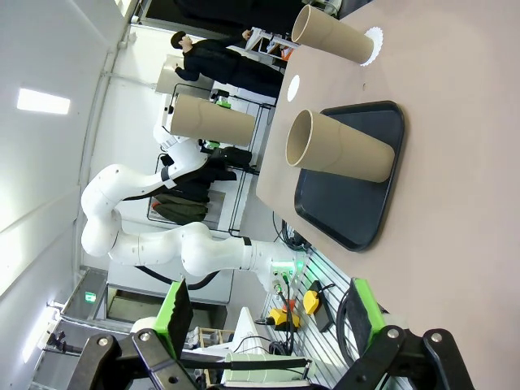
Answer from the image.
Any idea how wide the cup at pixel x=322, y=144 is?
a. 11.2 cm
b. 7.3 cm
b
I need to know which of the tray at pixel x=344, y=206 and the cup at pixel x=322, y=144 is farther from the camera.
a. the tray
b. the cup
a
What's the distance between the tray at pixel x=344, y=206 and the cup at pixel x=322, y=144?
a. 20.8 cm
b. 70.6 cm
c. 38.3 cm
a
